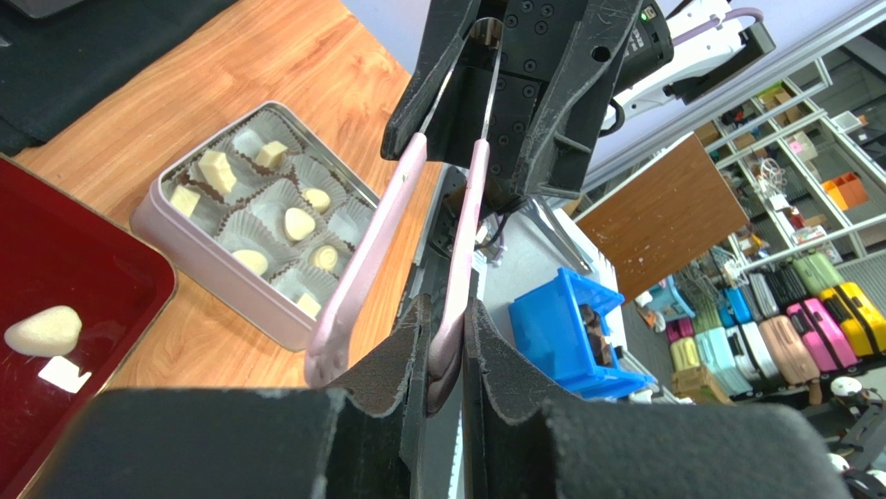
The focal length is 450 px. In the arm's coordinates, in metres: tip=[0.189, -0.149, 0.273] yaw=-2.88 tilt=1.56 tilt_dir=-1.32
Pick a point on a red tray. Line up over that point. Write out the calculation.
Red tray: at (78, 265)
Spot straight below the gripper: (173, 460)
Gap right in the picture: about -0.104 m
Gap up in the picture: about 0.107 m
Picture right, in the arm's axes = (cos(yaw), sin(yaw)) = (cos(-2.88), sin(-2.88)) = (-0.966, -0.259)
Picture up, in the arm's axes = (-sin(yaw), cos(yaw)) = (0.259, -0.966)
Move = gap right * picture right + gap up * picture up = -0.104 * (-0.966, -0.259) + 0.107 * (0.259, -0.966) = (0.128, -0.076) m
Target = tip + move = (0.189, -0.149) + (0.128, -0.076) = (0.317, -0.225) m
Distance to move = sqrt(0.128^2 + (-0.076)^2) = 0.149 m
Lined up before the move (within 0.02 m)? 0.149 >= 0.02, so no
